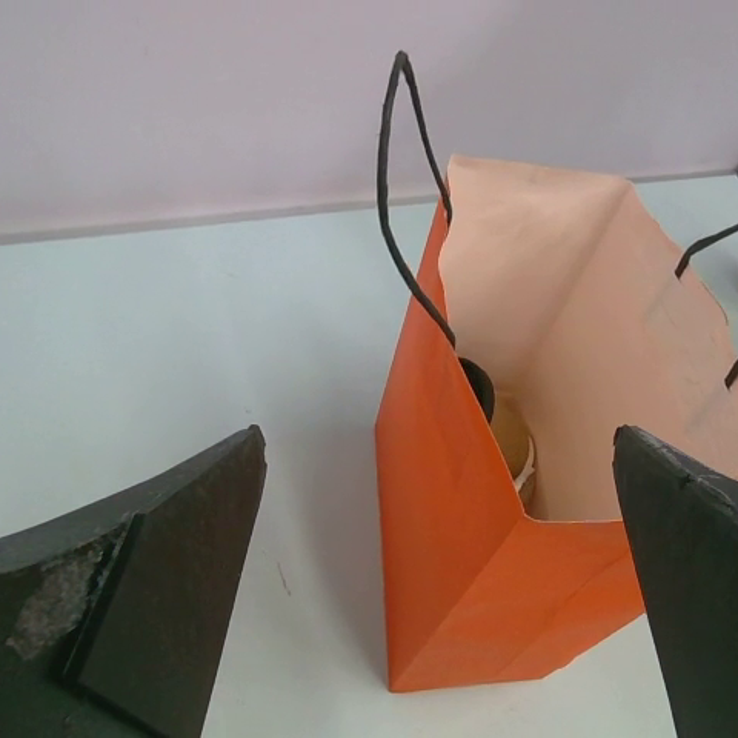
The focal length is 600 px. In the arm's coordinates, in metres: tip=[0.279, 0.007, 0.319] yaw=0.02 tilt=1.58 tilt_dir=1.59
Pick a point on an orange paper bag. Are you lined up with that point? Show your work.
Orange paper bag: pixel (549, 277)
Spot straight below the gripper: (349, 708)
Gap right in the image ≈ 0.100 m
Gap up in the image ≈ 0.227 m
Image right, in the arm's axes = (cos(yaw), sin(yaw)) = (cos(0.02), sin(0.02)) = (1.000, 0.020)
Image up, in the arm's axes = (-sin(yaw), cos(yaw)) = (-0.020, 1.000)
Move = gap right × image right + gap up × image up = 0.100 × (1.000, 0.020) + 0.227 × (-0.020, 1.000) = (0.095, 0.229) m
Target = tip + move = (0.279, 0.007) + (0.095, 0.229) = (0.374, 0.236) m
Distance to move = √(0.095² + 0.229²) = 0.248 m
Lined up (within 0.02 m)? 0.248 ≥ 0.02, so no
